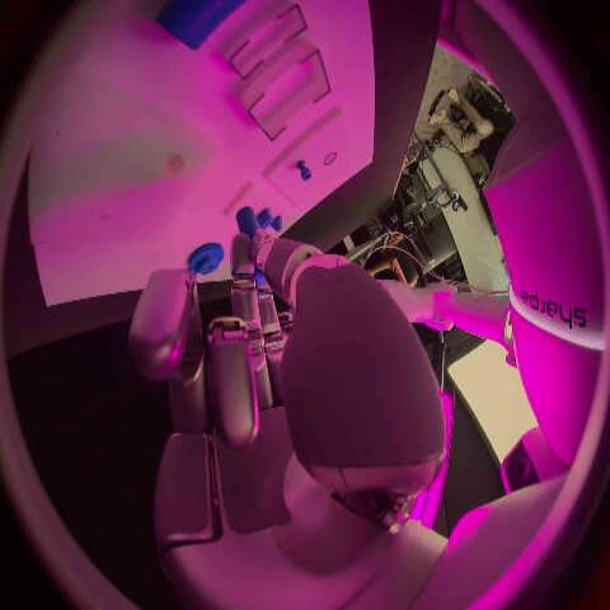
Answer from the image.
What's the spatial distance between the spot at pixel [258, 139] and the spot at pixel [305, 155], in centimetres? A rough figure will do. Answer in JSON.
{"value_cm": 7}
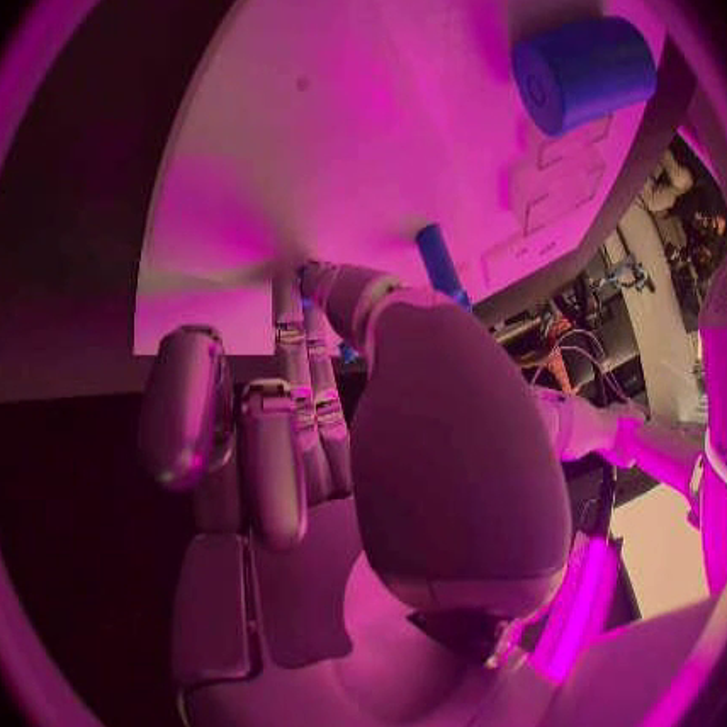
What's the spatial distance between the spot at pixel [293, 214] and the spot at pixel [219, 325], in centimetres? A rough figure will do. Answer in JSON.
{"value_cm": 10}
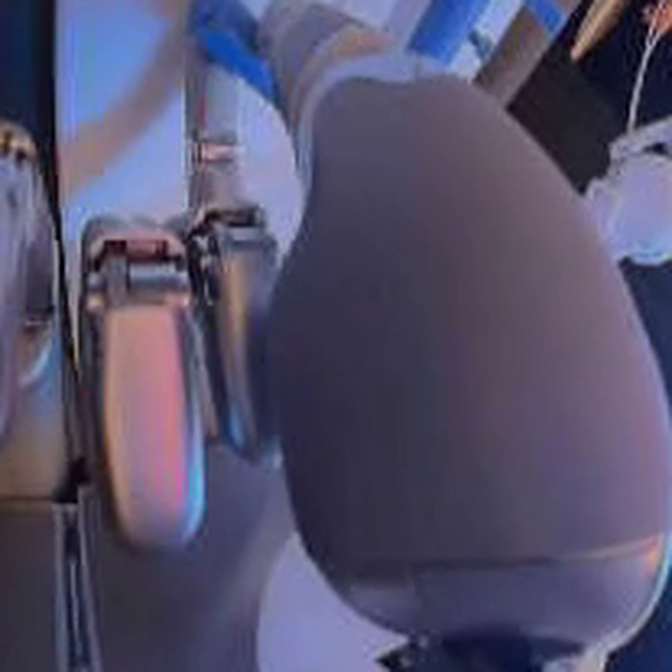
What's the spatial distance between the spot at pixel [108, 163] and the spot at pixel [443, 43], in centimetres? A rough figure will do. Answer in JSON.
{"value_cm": 14}
